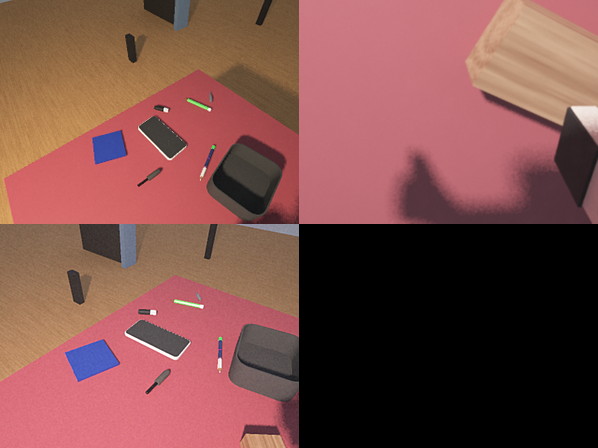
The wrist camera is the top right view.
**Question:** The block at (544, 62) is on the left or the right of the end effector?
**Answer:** right

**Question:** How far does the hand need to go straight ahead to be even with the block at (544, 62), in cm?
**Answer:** 7.6 cm

